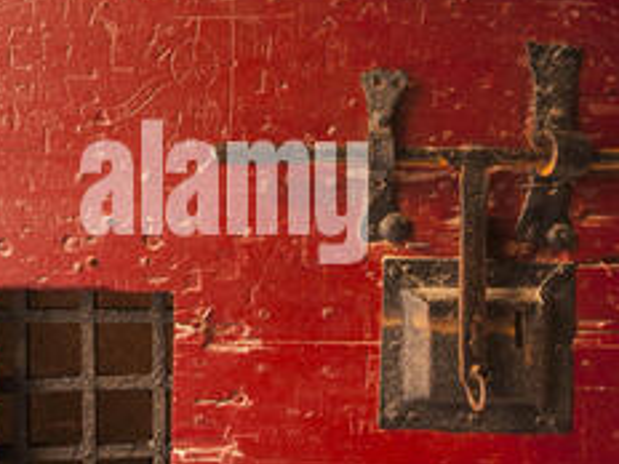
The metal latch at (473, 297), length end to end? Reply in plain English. It's about 0.32 m long.
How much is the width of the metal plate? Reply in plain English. Best guess: 0.15 m.
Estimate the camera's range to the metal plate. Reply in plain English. The camera is 0.81 m from the metal plate.
